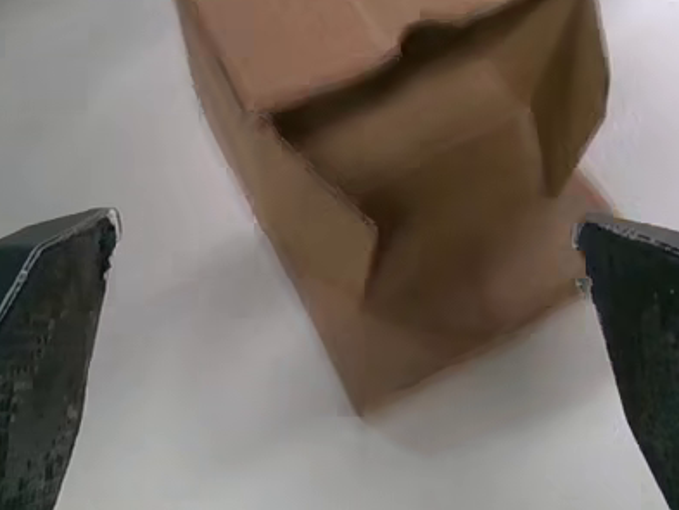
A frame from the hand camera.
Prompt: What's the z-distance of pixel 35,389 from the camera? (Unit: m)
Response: Depth: 0.072 meters.

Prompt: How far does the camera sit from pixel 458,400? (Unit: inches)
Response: Maybe 7.2 inches.

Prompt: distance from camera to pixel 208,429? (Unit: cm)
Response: Maybe 18.6 centimeters.

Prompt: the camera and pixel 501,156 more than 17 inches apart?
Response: No

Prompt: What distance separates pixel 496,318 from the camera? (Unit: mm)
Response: Roughly 192 millimeters from the viewpoint.

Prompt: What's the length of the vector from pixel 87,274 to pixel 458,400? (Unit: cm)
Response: roughly 12.0 centimeters

